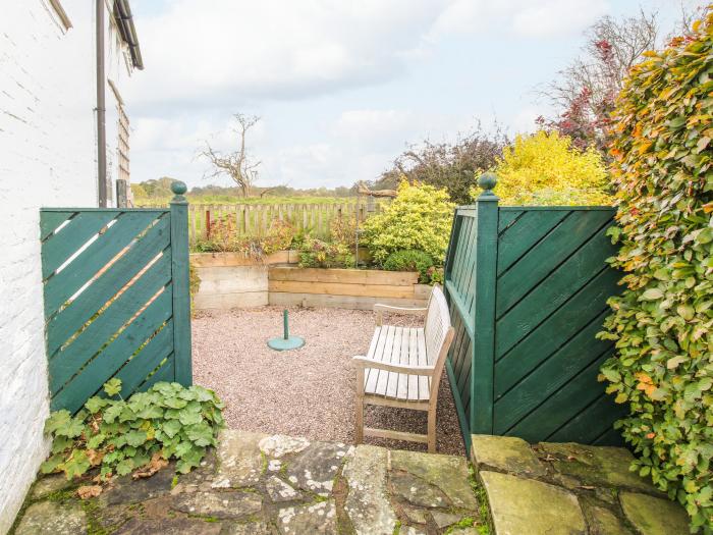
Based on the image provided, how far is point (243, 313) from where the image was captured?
21.8ft

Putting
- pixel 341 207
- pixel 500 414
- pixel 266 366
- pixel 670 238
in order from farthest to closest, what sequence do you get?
pixel 341 207
pixel 266 366
pixel 500 414
pixel 670 238

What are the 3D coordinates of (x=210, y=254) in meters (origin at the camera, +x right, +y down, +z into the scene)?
(-2.44, -0.22, 6.72)

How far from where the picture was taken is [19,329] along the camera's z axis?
76.7 inches

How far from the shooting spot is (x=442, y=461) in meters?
2.24

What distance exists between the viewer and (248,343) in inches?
206

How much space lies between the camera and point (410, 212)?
712cm

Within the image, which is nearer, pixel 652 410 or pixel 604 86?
pixel 652 410

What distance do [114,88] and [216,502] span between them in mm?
5630

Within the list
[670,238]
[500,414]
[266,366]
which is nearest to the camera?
[670,238]

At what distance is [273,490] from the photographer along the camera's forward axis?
6.58ft

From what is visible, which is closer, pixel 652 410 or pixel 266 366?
pixel 652 410

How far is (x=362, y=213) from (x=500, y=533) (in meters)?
6.85

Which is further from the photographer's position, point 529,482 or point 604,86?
point 604,86

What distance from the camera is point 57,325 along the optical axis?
2.30m

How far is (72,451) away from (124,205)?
4.83 m

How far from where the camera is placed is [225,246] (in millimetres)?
7023

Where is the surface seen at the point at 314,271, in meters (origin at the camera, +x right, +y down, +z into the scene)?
(-0.73, 0.07, 6.95)

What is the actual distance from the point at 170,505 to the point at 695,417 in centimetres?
221

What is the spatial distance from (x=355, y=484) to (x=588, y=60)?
13.7m

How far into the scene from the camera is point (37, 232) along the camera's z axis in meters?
2.18

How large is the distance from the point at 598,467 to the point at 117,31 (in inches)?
315

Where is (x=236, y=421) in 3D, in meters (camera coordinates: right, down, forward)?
(-1.00, 1.29, 3.38)
